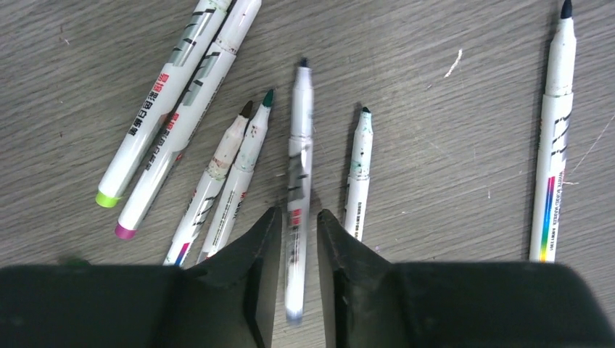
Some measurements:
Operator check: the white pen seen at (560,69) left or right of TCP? right
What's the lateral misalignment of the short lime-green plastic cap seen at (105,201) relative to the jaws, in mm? left: 85 mm
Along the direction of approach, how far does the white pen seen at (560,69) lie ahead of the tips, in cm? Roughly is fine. 3 cm
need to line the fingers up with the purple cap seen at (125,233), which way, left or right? left
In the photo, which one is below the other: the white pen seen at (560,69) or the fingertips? the fingertips
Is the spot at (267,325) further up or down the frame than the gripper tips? down
